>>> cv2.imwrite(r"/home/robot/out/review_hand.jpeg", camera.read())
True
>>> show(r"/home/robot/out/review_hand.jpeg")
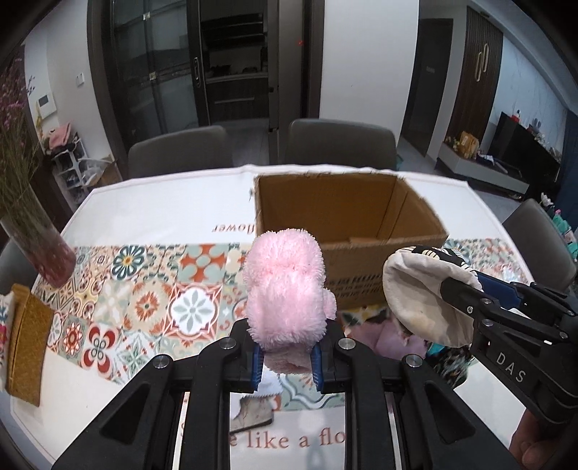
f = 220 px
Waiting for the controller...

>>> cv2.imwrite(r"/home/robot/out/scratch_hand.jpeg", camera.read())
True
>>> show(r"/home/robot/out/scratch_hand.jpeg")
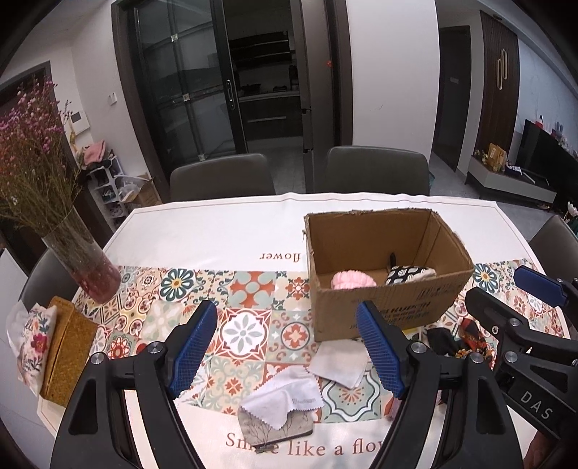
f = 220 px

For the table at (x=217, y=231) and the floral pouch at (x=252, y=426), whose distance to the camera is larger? The table
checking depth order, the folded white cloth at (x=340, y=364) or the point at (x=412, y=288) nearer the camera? The point at (x=412, y=288)
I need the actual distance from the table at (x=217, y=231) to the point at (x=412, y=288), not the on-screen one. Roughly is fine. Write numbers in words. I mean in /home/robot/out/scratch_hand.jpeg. Nineteen inches
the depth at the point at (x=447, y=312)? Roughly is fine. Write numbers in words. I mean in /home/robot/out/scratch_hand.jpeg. Thirteen inches
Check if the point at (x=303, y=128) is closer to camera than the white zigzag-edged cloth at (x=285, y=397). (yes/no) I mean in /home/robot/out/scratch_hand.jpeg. No
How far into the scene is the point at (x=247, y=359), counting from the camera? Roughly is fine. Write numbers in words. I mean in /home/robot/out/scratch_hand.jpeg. Thirteen inches
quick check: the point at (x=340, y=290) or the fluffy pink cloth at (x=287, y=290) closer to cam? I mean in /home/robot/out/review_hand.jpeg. The fluffy pink cloth at (x=287, y=290)
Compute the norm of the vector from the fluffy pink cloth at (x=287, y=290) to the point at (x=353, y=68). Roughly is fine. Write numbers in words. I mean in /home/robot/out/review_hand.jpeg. Fifty-six inches
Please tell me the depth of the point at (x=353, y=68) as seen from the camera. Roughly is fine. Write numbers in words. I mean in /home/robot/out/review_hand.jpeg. Thirty-eight inches
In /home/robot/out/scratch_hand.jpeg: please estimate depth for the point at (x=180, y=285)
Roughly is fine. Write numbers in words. Eighteen inches
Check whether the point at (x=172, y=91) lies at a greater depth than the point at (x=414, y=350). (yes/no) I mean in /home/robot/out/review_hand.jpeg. Yes
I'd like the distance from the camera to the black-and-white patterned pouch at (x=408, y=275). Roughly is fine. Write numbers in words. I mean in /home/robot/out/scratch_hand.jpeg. Thirteen inches
